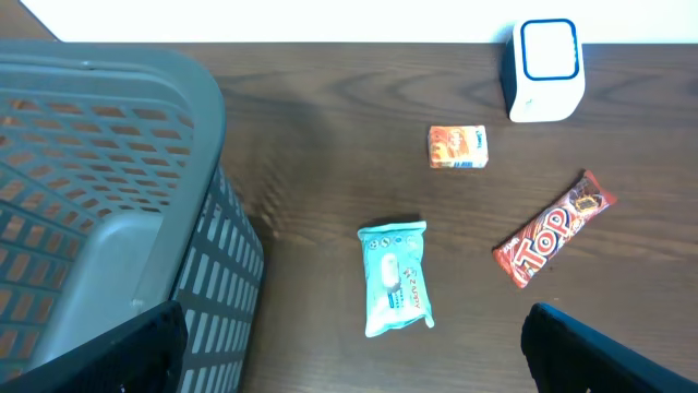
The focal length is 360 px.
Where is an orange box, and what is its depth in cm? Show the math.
Location: (456, 141)
Edge pixels: (429, 146), (486, 146)
Span in the image = 486 - 429 = 57 px
Physical span ~ 7.6 cm
Depth = focal length * physical span / span in the image = 360 * 7.6 / 57 = 48.0 cm
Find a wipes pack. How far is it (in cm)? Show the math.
Location: (398, 305)
Edge pixels: (391, 223), (399, 328)
Span in the image = sqrt((399 - 391)**2 + (328 - 223)**2) = 105 px
Physical span ~ 12.1 cm
Depth = focal length * physical span / span in the image = 360 * 12.1 / 105 = 41.5 cm
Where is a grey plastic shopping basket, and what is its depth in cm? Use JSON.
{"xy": [127, 234], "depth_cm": 46.0}
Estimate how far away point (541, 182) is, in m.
0.476
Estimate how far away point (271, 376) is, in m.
0.402
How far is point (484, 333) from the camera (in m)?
0.406
